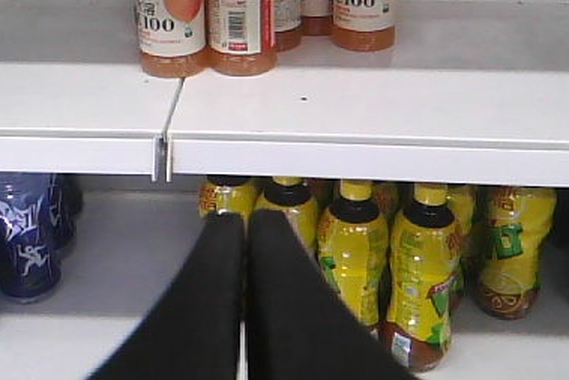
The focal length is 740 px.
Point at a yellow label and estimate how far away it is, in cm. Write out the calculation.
Pixel: (422, 253)
Opposite edges: (394, 278), (451, 284)
Span in the image = sqrt((451 - 394)^2 + (284 - 278)^2) = 57 px
True span ≈ 5.2 cm
Depth = focal length * true span / span in the image = 740 * 5.2 / 57 = 67.5 cm
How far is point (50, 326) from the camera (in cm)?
81.0
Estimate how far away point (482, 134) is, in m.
0.581
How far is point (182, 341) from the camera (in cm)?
7.9
